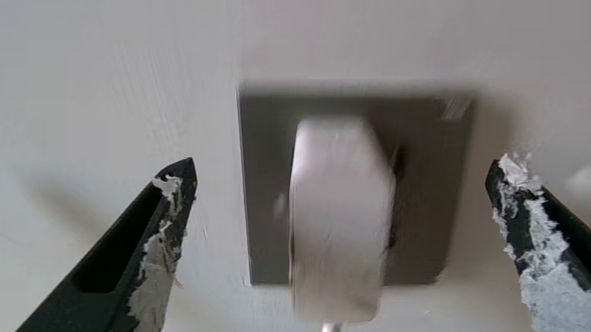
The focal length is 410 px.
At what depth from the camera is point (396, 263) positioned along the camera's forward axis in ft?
0.613

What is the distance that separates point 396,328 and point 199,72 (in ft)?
0.511

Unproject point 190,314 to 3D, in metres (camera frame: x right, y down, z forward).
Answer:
(-0.056, 0.079, 0.215)

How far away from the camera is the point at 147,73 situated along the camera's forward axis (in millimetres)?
175

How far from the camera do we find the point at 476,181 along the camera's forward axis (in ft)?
0.577

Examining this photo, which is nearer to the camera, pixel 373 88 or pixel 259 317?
pixel 373 88

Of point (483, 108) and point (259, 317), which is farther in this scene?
point (259, 317)

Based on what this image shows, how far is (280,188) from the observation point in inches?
7.00

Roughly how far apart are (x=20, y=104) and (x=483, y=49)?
19.7 cm

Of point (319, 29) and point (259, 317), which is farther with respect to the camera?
point (259, 317)

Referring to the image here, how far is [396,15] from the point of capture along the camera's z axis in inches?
6.26

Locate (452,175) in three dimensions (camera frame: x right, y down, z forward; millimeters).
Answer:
(66, 4, 170)

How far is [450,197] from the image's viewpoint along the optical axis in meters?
0.174

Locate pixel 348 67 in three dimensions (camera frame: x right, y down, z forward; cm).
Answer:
(2.1, -3.9, 16.7)

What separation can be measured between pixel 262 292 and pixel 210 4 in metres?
0.135

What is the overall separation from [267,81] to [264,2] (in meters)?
0.030

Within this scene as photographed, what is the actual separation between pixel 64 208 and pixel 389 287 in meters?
0.163

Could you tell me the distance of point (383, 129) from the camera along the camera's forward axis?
166mm

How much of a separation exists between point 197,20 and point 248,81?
30 mm

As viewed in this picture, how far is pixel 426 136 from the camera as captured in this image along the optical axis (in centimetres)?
16.6

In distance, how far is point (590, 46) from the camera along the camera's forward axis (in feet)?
0.514
